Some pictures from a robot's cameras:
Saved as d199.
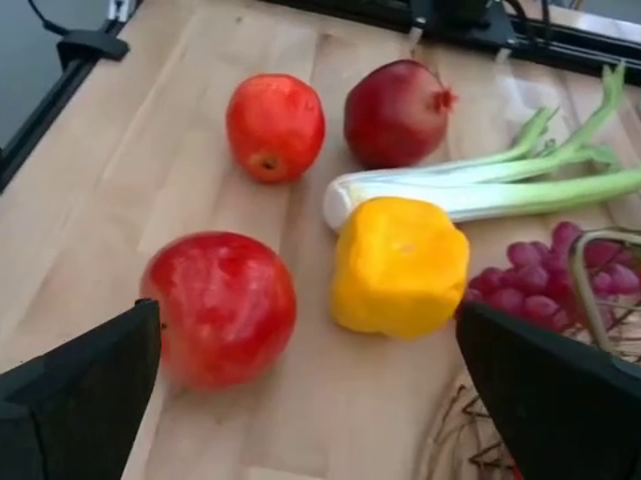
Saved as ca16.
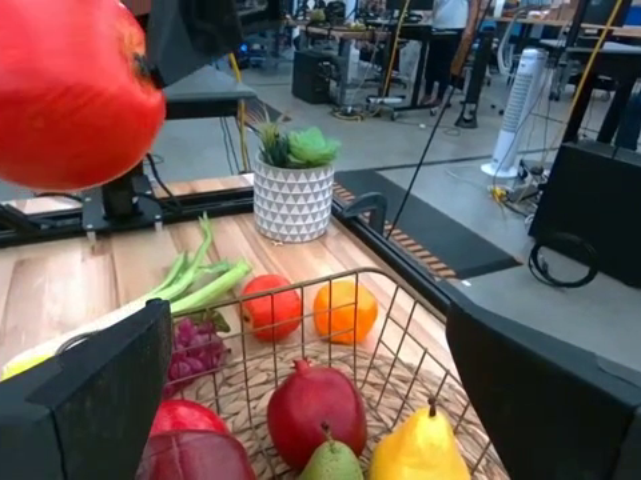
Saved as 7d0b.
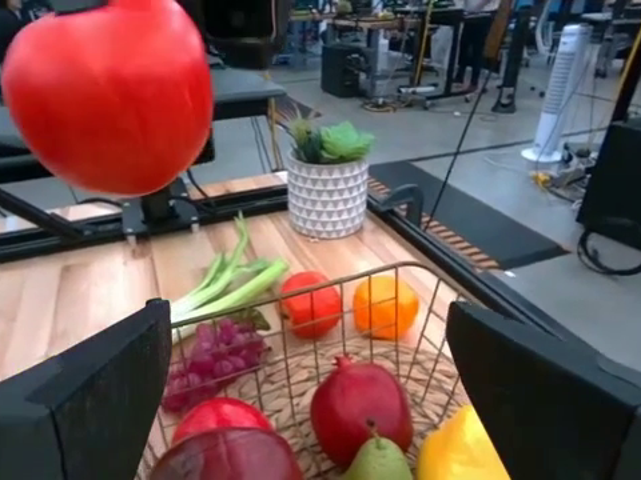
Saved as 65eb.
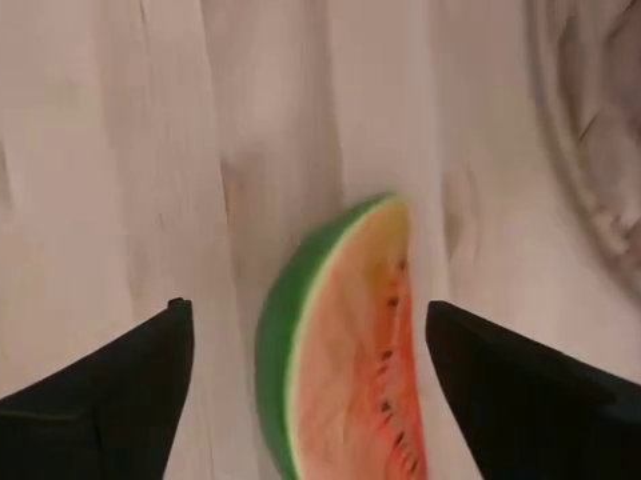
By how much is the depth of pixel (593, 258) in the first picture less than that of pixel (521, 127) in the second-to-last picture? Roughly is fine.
392 cm
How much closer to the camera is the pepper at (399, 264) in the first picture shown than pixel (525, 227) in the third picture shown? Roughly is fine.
228 cm
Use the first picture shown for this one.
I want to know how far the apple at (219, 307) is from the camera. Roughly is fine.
About 19 cm
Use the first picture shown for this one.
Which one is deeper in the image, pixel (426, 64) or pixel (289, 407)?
Pixel (426, 64)
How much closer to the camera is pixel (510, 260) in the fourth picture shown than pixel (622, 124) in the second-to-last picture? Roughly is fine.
200 cm
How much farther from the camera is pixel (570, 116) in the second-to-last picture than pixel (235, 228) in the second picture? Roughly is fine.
298 cm
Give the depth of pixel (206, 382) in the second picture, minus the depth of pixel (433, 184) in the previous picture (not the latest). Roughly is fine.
-259 cm
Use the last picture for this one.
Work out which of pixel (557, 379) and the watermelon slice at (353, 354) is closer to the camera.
Pixel (557, 379)
